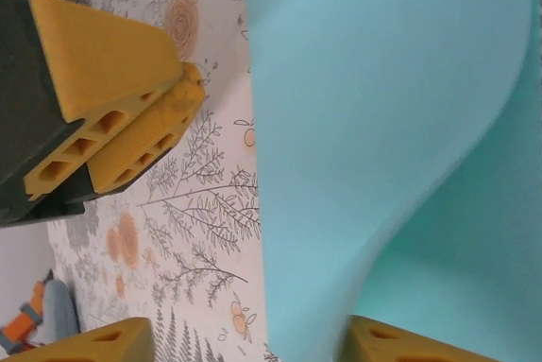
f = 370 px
<question>In the image, to point at the light cyan-blue paper at x=385, y=75, up or down for the end effector?
A. down
B. up</question>
<answer>B</answer>
<question>The light cyan-blue paper at x=385, y=75, relative to the gripper: left side or right side?
A. left
B. right</question>
<answer>B</answer>
<question>Robot self-check: advance 3 inches in gripper direction; still short of the light cyan-blue paper at x=385, y=75?
A. No
B. Yes</question>
<answer>A</answer>
